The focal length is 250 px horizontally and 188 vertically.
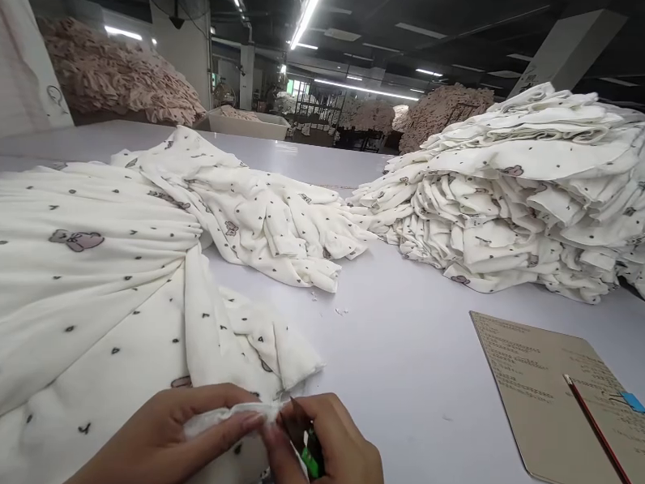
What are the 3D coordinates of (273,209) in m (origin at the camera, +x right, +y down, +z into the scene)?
(-0.118, -0.106, 0.600)

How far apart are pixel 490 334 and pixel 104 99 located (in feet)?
11.634

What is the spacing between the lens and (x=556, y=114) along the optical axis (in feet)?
1.547

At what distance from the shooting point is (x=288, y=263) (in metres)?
0.573

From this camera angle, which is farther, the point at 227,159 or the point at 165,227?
the point at 227,159

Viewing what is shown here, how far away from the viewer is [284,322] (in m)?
0.425

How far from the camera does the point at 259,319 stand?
1.371 ft

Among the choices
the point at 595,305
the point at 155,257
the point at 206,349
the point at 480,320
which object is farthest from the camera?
the point at 595,305

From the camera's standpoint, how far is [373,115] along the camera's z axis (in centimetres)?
537.4

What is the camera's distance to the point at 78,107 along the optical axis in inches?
84.86

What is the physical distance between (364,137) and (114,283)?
6.729 metres

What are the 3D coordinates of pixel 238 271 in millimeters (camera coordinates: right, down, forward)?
(-188, 84, 578)

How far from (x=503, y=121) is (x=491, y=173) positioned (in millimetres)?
158

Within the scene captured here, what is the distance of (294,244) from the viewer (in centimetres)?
60.0

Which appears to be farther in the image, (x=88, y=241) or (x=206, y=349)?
(x=88, y=241)

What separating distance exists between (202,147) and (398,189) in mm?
584

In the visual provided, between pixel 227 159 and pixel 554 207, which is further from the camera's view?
pixel 227 159

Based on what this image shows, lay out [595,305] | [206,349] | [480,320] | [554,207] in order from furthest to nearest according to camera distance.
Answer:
[595,305]
[480,320]
[554,207]
[206,349]

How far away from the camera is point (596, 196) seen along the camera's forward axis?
1.522 ft

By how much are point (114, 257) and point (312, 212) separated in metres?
0.432

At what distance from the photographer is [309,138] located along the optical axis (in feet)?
17.611

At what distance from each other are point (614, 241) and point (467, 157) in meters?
0.396

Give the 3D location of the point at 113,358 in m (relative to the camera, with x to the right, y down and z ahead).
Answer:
(-0.224, 0.164, 0.291)
